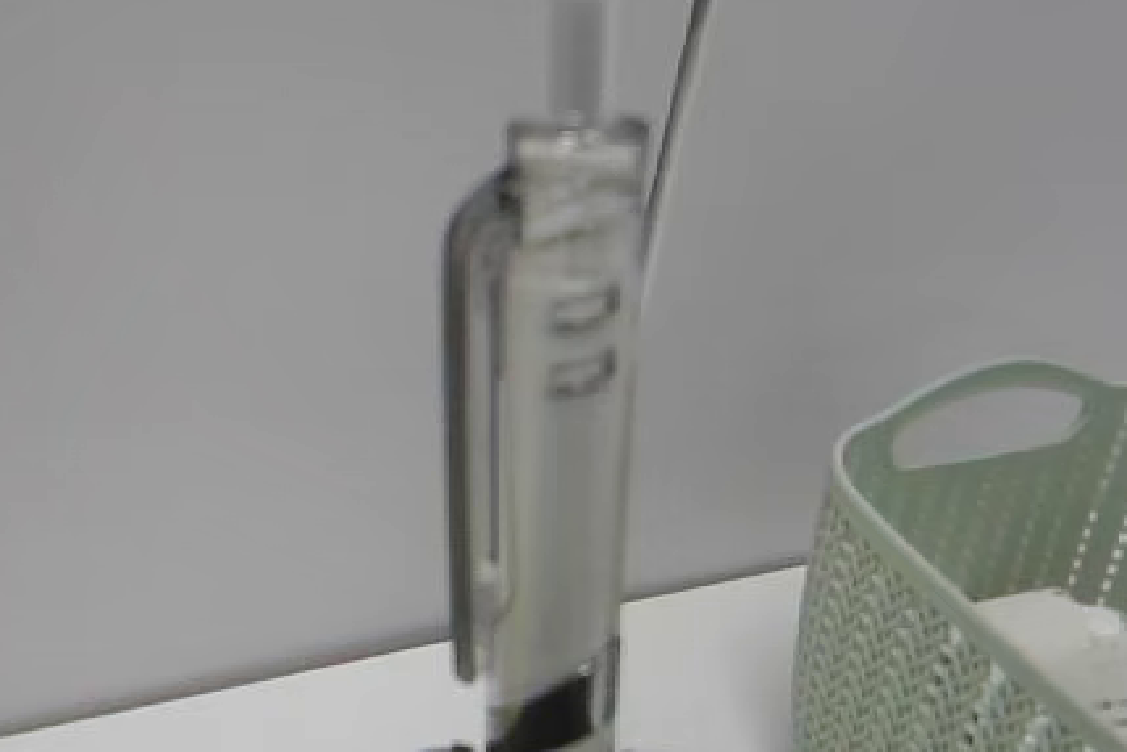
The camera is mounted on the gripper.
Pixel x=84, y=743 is 0.000m above the table.
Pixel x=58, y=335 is 0.092m above the table.
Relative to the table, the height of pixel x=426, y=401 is 0.069m.
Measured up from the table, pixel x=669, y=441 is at 0.050m.
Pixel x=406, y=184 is 0.123m above the table.
